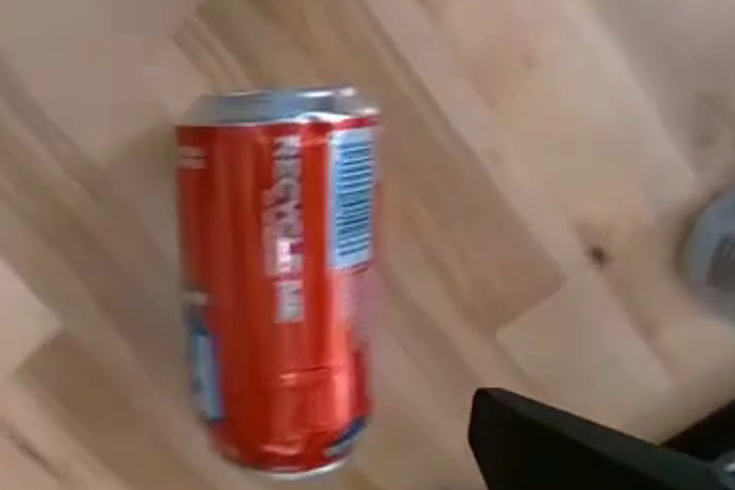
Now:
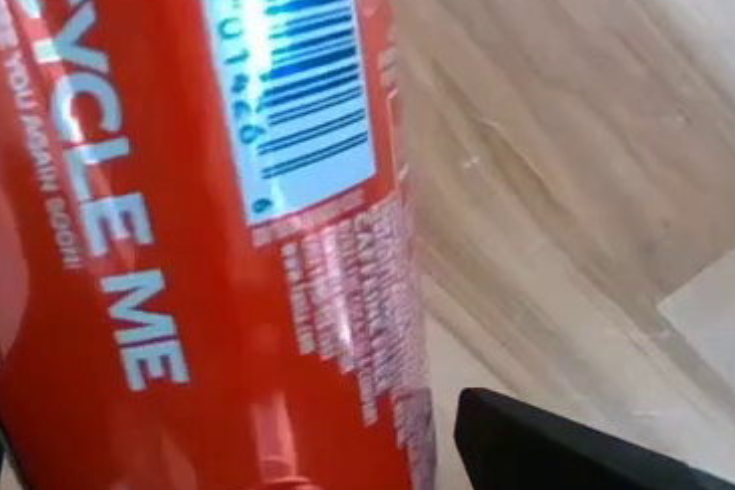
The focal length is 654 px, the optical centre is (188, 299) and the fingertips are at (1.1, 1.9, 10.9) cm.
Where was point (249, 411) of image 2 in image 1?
[326, 339]
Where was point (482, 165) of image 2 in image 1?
[420, 258]
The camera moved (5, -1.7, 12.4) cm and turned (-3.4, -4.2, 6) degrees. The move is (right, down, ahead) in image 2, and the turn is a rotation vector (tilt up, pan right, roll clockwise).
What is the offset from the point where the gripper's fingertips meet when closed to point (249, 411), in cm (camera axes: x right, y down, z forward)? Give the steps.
Match in image 1: (326, 339)
Lens distortion: small
Without the rotation = (326, 339) rotated by (3.4, 4.2, -6) degrees = (378, 283)
Disparity in x = 378 - 249 = 129 px
Pixels from centre = 378 - 188 = 190 px
Depth = (focal length * move right - pixels from centre * move ahead) / disparity = (654 * 5 - 190 * 12.4) / 129 = (3270 - 2356) / 129 = 914 / 129 = 7.1 cm
Right of the camera = (x - centre x) * depth / focal length = (249 - 188) * 7.1 / 654 = 0.7 cm
Down from the camera = (y - centre y) * depth / focal length = (411 - 299) * 7.1 / 654 = 1.2 cm
Offset = (right, down, depth) - fingertips = (0.7, 1.2, 7.1) - (1.1, 1.9, 10.9) = (-0.4, -0.7, -3.8) cm
Between the fingers? no
